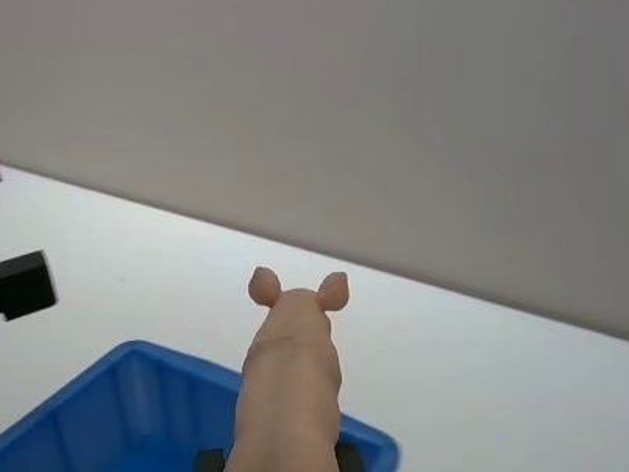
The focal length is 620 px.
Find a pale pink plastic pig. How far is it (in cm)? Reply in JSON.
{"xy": [286, 405], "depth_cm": 16.4}
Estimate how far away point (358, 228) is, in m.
0.563
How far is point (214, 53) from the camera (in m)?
0.554
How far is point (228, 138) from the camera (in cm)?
59.1
